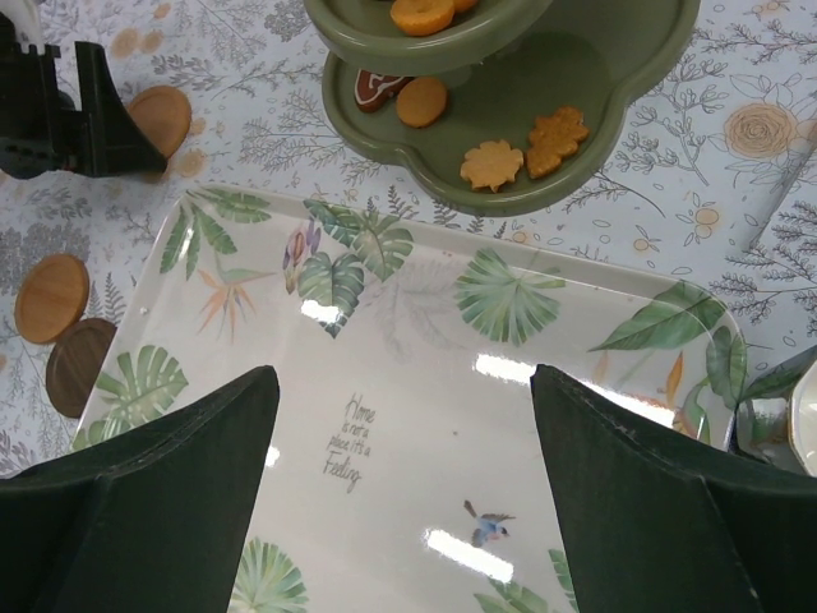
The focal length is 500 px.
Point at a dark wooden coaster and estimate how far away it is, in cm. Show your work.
Location: (81, 350)
Edges: (56, 408), (93, 318)
Apparent size = √((93 - 56)² + (408 - 318)²) = 97 px
Physical size ≈ 8.5 cm
Depth = focal length · physical size / apparent size = 500 · 8.5 / 97 = 43.8 cm
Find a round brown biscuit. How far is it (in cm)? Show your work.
Location: (424, 98)
Edges: (396, 102), (446, 102)
Apparent size = 446 - 396 = 50 px
Physical size ≈ 4.0 cm
Depth = focal length · physical size / apparent size = 500 · 4.0 / 50 = 40.0 cm
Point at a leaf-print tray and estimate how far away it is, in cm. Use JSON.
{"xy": [404, 332], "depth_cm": 35.3}
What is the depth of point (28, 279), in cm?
49.4
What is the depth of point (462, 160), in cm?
37.0
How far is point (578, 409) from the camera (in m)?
0.109
